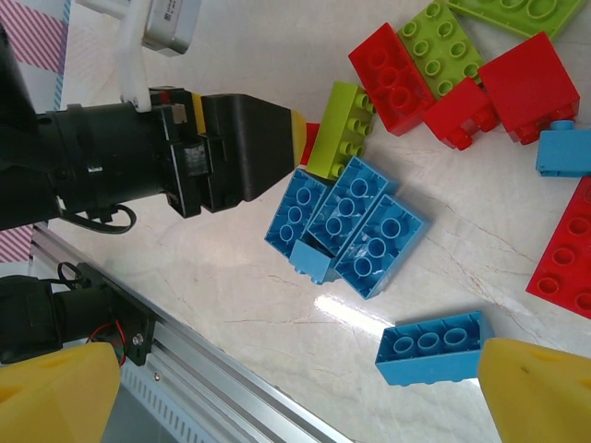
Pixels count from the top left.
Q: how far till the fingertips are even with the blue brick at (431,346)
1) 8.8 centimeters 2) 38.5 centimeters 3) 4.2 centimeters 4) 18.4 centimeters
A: 1
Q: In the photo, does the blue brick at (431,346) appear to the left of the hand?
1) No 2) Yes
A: 1
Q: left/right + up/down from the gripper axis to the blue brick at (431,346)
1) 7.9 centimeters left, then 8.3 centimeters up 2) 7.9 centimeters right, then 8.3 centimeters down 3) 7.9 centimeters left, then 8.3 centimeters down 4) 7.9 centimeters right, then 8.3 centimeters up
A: 2
